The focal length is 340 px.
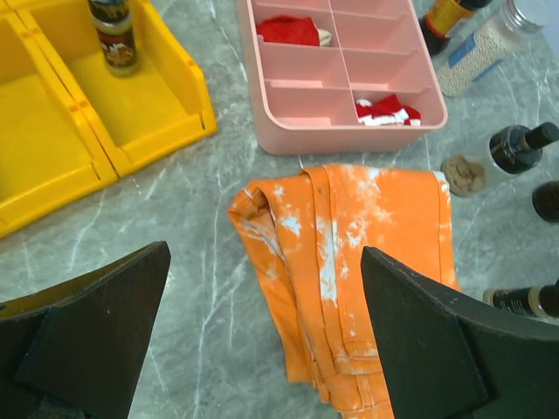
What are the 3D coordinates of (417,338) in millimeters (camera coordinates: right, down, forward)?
(37, 33, 89)

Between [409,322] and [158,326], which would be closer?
[409,322]

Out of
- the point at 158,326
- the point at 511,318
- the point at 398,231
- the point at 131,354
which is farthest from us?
the point at 398,231

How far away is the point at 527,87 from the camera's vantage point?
0.615 meters

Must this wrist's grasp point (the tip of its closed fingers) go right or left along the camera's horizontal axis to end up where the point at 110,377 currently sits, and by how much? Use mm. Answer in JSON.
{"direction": "left", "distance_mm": 44}

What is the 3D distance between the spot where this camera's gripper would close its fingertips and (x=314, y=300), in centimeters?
22.0

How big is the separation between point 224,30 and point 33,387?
0.498m

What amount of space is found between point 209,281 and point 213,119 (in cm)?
18.0

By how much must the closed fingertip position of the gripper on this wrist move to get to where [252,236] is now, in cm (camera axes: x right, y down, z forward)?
(-2.3, 1.0, 23.7)

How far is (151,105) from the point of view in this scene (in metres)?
0.409

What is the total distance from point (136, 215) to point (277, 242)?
15.6cm

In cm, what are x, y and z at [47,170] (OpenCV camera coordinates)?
(-24.3, -4.3, 35.7)

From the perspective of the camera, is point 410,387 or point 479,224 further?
point 479,224

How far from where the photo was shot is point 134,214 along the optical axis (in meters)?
0.371

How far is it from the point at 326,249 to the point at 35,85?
373 millimetres

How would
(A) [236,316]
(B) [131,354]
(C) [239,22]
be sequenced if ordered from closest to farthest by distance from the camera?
(B) [131,354]
(A) [236,316]
(C) [239,22]

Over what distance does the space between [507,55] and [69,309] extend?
583 mm

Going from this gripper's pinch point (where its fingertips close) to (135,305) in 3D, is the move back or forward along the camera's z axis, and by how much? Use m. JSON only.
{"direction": "back", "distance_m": 0.033}

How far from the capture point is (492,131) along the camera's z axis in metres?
0.557

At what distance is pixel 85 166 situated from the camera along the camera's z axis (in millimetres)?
325

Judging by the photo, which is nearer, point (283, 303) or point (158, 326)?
point (158, 326)

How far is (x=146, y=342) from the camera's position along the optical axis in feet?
0.415

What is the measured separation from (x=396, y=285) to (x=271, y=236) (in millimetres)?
278

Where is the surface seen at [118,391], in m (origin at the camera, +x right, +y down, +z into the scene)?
(-0.050, 0.056, 0.105)

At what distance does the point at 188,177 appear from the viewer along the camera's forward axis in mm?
398

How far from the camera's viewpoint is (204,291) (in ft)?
1.202

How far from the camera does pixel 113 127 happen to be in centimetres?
38.9
